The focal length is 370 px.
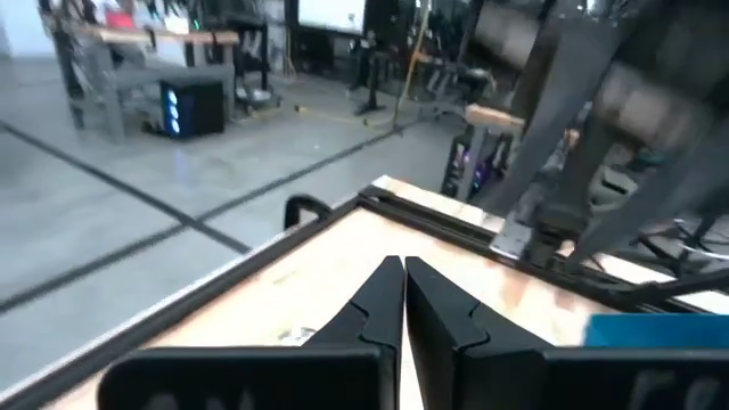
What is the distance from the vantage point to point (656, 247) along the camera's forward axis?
7.530 feet

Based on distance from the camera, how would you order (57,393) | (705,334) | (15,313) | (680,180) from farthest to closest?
(15,313)
(705,334)
(57,393)
(680,180)

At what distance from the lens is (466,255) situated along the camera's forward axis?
677 millimetres

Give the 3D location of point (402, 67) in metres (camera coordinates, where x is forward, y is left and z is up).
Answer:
(4.400, -0.410, 1.683)

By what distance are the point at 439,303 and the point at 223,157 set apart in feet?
10.448

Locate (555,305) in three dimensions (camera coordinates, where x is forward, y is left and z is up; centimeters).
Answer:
(58.4, -29.8, -15.5)

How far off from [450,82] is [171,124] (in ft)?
10.939

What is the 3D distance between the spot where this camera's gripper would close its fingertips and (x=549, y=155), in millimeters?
77

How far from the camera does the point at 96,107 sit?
304.0cm

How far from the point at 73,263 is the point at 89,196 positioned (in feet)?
2.286

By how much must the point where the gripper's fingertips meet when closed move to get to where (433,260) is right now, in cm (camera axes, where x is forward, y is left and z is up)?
(54.3, -10.5, -7.2)

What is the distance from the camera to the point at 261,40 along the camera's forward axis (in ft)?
13.657

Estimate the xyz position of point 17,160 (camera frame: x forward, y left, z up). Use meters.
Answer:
(2.515, 2.414, 0.335)

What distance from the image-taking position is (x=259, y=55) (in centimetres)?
438.2

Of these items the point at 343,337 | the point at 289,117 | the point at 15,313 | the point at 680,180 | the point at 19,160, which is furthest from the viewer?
the point at 289,117

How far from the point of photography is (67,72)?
2.931 metres

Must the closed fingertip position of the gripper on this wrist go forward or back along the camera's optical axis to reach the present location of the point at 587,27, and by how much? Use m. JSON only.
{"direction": "forward", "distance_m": 0.028}

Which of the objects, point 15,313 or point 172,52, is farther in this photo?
point 172,52

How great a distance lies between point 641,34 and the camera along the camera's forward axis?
0.465 feet

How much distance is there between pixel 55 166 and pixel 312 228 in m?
2.746

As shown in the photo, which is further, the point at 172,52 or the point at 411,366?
the point at 172,52

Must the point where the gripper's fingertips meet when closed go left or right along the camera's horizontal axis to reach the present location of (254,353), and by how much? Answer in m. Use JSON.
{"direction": "left", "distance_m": 0.021}

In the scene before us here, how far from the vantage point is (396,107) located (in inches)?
188.72

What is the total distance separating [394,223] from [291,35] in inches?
202.23

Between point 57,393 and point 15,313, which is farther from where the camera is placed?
point 15,313

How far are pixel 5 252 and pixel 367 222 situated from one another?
1.972 metres

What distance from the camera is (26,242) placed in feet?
5.897
